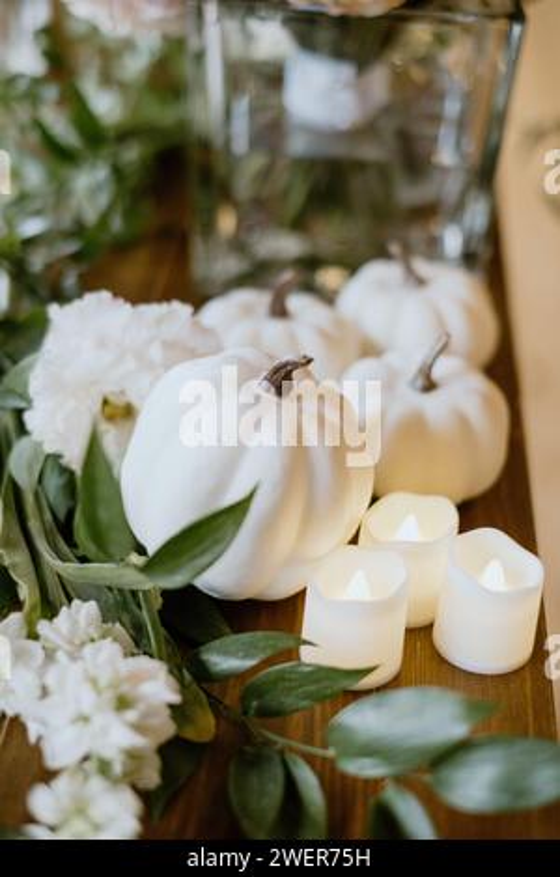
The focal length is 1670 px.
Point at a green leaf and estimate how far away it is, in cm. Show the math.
Pixel: (402, 730)
Edge pixels: (331, 747), (491, 706)
Apparent size = √((491 - 331)² + (747 - 706)²) = 165 px
Physical size ≈ 5.2 cm
Distance from the camera = focal length × physical size / apparent size = 1670 × 5.2 / 165 = 52.6 cm
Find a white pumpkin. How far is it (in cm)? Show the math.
Pixel: (228, 474)
Edge pixels: (144, 405), (338, 545)
Apparent size = √((338 - 144)² + (545 - 405)²) = 239 px
Physical size ≈ 8.4 cm
Distance from the camera = focal length × physical size / apparent size = 1670 × 8.4 / 239 = 58.7 cm
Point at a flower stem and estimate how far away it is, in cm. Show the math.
Pixel: (297, 745)
Edge pixels: (260, 732), (333, 756)
Apparent size = √((333 - 260)² + (756 - 732)²) = 77 px
Physical size ≈ 2.5 cm
Distance from the camera = focal length × physical size / apparent size = 1670 × 2.5 / 77 = 54.2 cm
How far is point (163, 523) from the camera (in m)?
0.582
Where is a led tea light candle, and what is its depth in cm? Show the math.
Pixel: (490, 603)
Edge pixels: (480, 672), (499, 530)
Apparent size = √((499 - 480)² + (672 - 530)²) = 143 px
Physical size ≈ 5.0 cm
Distance from the camera = focal length × physical size / apparent size = 1670 × 5.0 / 143 = 58.4 cm
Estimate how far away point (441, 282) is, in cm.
75.3
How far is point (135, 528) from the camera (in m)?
0.596
